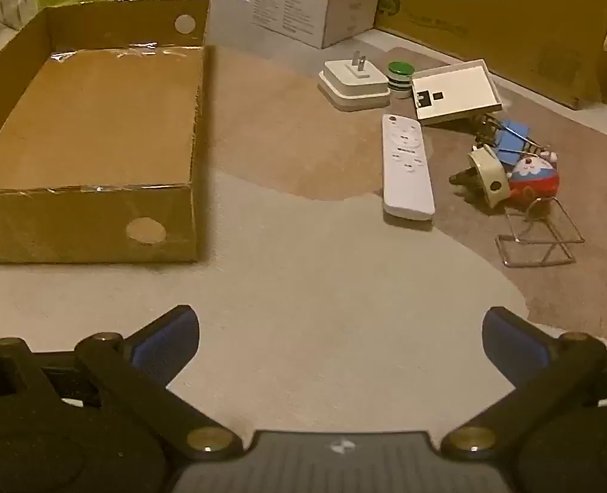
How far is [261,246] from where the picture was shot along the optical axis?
305 millimetres

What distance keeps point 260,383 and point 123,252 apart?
11.8 centimetres

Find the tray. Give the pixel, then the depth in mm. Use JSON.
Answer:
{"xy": [53, 205], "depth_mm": 232}

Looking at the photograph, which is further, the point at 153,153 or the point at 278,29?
the point at 278,29

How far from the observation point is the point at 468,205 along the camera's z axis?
0.355 m

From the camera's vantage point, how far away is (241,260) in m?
0.295

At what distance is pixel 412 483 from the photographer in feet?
0.176

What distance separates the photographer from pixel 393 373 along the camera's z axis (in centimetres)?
25.1

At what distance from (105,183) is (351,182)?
19.7 centimetres

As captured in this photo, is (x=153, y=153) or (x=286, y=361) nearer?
(x=286, y=361)

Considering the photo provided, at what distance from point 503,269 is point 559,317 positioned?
57mm

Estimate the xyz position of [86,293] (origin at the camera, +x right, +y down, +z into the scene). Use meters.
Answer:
(-0.138, 0.032, 0.261)

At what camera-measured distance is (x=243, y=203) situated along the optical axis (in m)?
0.328

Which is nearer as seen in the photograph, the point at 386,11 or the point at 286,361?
the point at 286,361

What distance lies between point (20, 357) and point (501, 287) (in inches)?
11.71

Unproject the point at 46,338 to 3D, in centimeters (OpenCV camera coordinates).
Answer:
(-15.6, 5.9, 23.6)

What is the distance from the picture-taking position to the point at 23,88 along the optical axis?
0.394 meters

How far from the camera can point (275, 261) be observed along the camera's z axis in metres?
0.297
